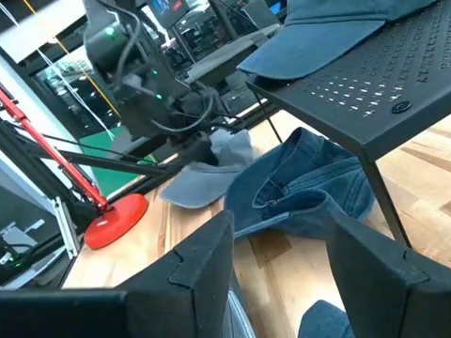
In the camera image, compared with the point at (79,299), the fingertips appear higher.
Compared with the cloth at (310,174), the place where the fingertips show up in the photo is lower.
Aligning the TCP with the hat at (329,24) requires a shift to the right.
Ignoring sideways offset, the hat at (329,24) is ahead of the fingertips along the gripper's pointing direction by 9.2 inches.
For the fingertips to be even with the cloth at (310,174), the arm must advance 10.6 inches.
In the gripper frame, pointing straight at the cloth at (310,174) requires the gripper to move down.
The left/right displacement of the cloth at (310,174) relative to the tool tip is 2.4 inches to the right.
